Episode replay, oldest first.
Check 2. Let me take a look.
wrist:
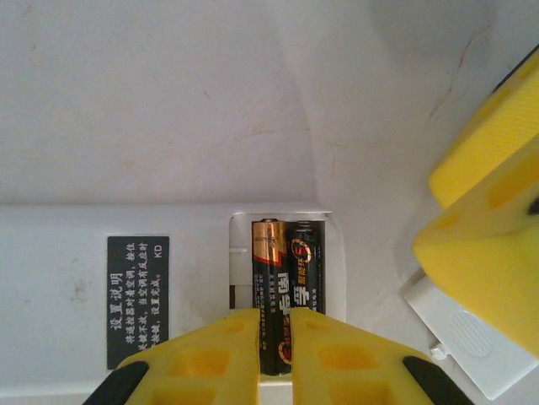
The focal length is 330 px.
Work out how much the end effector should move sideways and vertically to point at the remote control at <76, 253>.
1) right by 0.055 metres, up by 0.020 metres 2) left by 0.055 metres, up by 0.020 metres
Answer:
2) left by 0.055 metres, up by 0.020 metres
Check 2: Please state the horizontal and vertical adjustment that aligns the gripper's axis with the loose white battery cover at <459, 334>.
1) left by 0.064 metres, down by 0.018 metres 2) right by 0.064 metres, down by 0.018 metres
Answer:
2) right by 0.064 metres, down by 0.018 metres
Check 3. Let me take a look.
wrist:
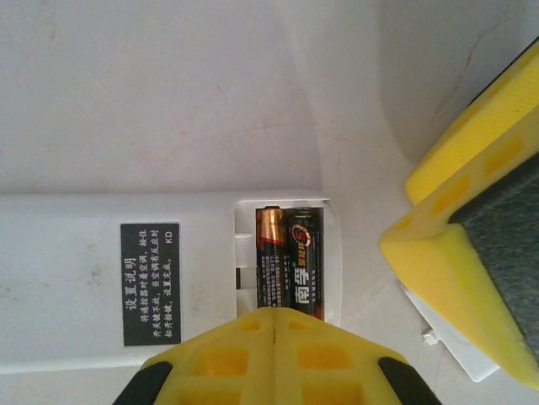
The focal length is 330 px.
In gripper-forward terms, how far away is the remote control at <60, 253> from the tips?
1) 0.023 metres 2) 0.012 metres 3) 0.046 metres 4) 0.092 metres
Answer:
2) 0.012 metres
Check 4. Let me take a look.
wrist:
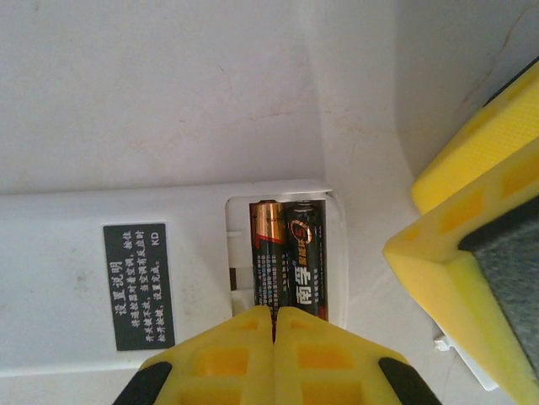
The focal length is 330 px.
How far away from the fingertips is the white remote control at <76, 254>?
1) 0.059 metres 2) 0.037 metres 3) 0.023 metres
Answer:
1) 0.059 metres
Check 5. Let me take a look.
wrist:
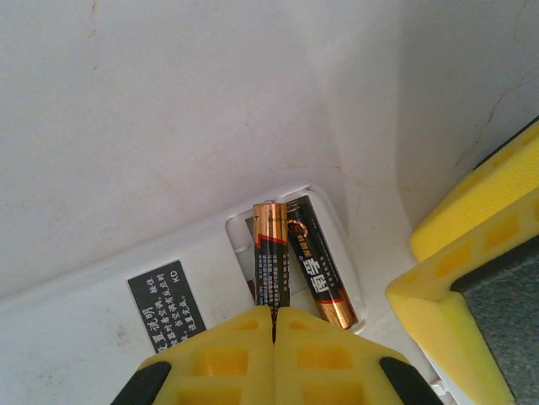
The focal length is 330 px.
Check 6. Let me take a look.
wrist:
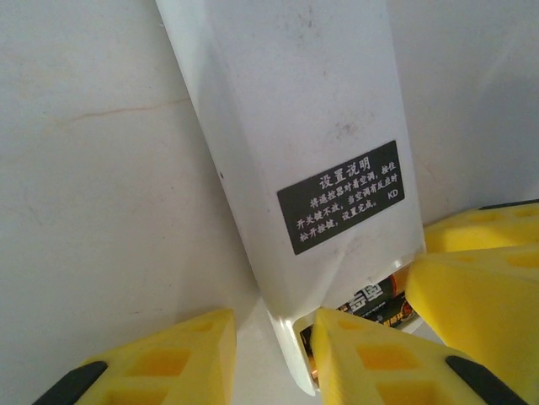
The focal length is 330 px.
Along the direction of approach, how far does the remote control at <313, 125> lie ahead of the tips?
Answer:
0.008 metres
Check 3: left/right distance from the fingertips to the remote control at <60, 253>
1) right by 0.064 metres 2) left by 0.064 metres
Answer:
2) left by 0.064 metres
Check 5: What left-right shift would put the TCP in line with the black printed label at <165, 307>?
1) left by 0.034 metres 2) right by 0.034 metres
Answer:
1) left by 0.034 metres
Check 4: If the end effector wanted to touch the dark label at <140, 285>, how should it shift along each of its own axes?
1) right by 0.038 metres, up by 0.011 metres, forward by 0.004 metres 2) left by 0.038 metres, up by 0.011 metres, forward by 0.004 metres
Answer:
2) left by 0.038 metres, up by 0.011 metres, forward by 0.004 metres
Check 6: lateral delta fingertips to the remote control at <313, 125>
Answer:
Right by 0.008 metres
